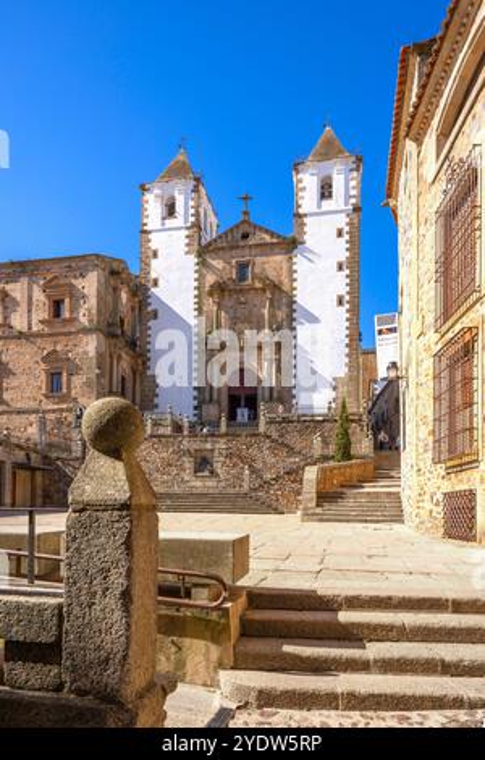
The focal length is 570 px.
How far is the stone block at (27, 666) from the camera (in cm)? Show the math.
Opposite edges: (0, 668), (61, 668)
Actual size ~ 31.7 cm
Apparent size = 61 - 0 = 61 px
Distance from the camera = focal length * actual size / apparent size = 570 * 31.7 / 61 = 296.2 cm
